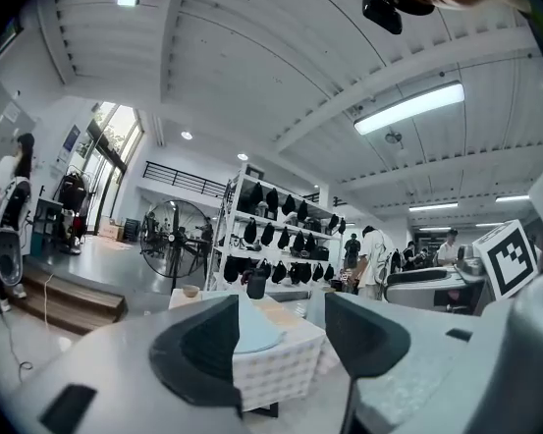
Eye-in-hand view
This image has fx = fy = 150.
depth at the towel seen at (257,332) (m): 0.55
the towel seen at (257,332) to pixel (251,195) dist (m): 1.33
pixel (294,171) to pixel (187,99) dist (m): 2.19
pixel (294,171) vs pixel (179,221) farther: pixel (294,171)
camera range to pixel (371,114) (m): 1.20
pixel (285,220) distance to camera (m): 2.29
depth reading for pixel (305,126) (m): 1.84
real distance pixel (371,114) to pixel (179,221) (m): 2.33
